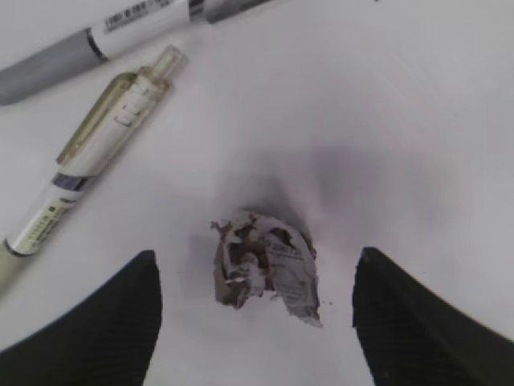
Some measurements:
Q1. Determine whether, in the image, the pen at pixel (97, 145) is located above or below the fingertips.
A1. Above.

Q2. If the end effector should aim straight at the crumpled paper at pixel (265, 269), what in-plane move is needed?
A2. 0.004 m right / 0.013 m down.

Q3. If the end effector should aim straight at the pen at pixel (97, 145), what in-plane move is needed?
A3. 0.054 m left / 0.027 m up.

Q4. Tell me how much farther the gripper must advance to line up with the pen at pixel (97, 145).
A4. About 0.031 m.

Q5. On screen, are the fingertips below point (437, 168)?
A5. Yes.

